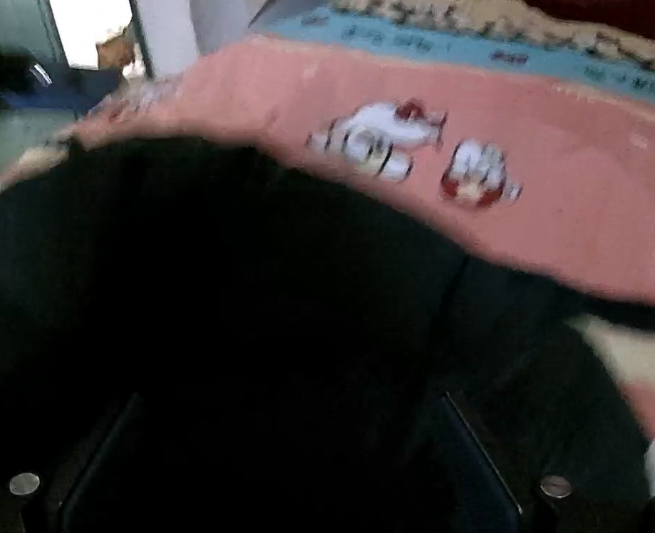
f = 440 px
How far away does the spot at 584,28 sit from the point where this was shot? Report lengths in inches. Around 38.0 inches.
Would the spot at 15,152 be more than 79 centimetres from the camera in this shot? Yes.
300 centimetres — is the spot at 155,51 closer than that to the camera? Yes.
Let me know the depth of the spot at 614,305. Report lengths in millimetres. Around 310 millimetres.
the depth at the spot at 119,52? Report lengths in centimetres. Around 241.8 centimetres.
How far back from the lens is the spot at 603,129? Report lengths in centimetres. Around 54.5 centimetres.
